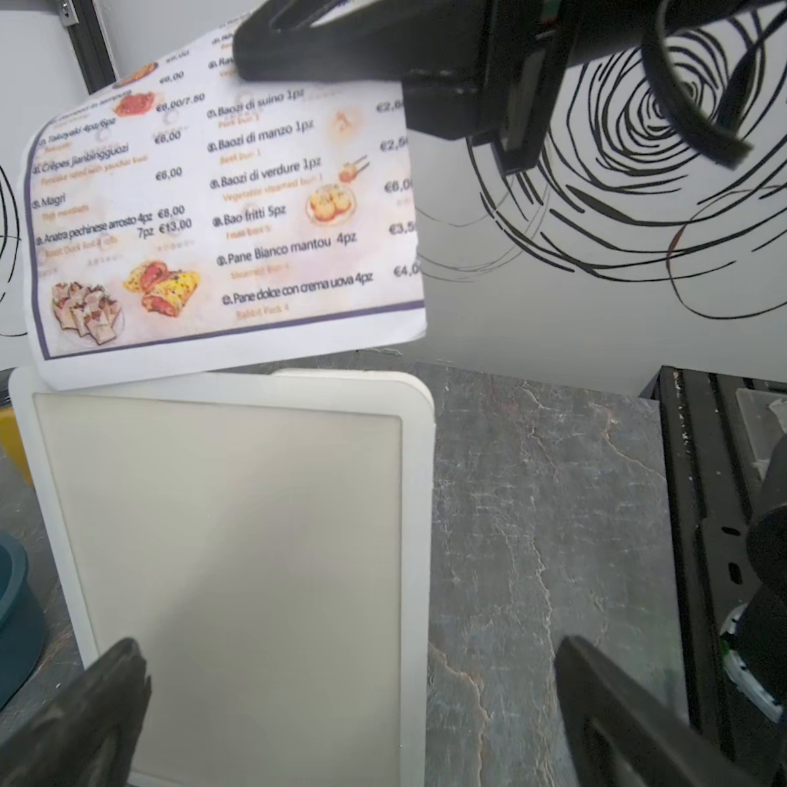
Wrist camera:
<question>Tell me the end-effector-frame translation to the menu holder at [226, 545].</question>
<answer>The hand-frame displacement from the fingertips to the menu holder at [226, 545] is 47 mm left, 35 mm down and 64 mm forward.</answer>
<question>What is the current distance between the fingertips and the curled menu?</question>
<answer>From the fingertips, the distance to the curled menu comes to 125 mm.</answer>
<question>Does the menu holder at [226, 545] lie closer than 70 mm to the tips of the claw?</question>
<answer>No</answer>
